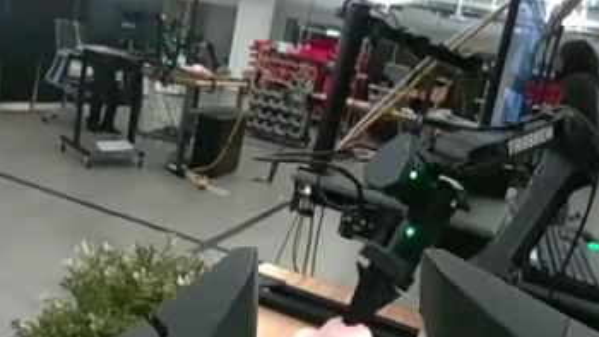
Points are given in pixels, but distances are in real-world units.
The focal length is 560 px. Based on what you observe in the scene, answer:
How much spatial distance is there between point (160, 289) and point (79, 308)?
61 mm

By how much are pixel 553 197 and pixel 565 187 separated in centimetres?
2.2

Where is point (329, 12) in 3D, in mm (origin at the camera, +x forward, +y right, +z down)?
(4838, 258, -1355)

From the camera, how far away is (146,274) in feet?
1.43

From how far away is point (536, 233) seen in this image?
74.6cm

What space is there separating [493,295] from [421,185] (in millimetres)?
564

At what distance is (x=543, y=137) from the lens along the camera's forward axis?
0.71 m

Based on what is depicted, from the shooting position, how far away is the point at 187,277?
0.45 m

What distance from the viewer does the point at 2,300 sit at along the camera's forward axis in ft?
7.02

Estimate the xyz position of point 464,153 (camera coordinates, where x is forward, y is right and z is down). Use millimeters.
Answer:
(639, 189, -18)

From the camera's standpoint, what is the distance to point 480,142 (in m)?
0.65

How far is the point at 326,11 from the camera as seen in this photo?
4835mm

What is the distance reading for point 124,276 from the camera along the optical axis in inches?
16.75

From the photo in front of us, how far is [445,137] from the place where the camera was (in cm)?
64.7

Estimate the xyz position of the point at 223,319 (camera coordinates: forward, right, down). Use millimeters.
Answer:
(74, -10, 20)

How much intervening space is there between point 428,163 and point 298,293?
26.7 centimetres

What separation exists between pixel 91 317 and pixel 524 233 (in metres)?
0.57
